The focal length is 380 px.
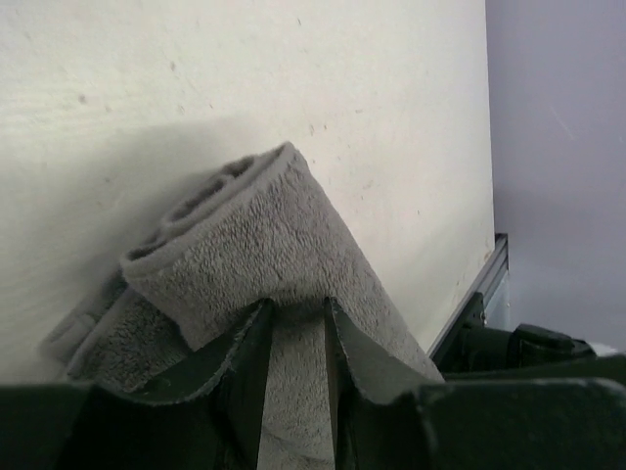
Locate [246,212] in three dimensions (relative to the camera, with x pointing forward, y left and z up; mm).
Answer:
(131, 25, 9)

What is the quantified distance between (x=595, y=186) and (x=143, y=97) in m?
0.679

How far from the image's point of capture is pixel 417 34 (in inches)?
14.81

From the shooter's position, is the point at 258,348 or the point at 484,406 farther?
the point at 258,348

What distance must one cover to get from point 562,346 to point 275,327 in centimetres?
39.2

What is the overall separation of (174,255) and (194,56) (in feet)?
0.353

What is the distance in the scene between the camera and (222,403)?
0.222ft

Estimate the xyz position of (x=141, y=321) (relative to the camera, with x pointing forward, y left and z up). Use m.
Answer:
(0.152, 0.072, -0.034)

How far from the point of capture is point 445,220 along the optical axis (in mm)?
464

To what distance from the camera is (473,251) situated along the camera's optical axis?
0.570 meters

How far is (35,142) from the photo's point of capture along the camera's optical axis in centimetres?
13.1

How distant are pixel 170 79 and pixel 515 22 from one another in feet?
2.009

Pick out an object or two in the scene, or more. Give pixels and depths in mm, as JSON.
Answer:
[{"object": "towel", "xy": [254, 245], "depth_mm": 134}]

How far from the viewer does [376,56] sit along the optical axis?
31.4cm

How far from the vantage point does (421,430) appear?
0.108 ft

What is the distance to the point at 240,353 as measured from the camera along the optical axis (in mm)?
90

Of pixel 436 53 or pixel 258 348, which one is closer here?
pixel 258 348

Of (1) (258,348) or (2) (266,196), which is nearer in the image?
(1) (258,348)
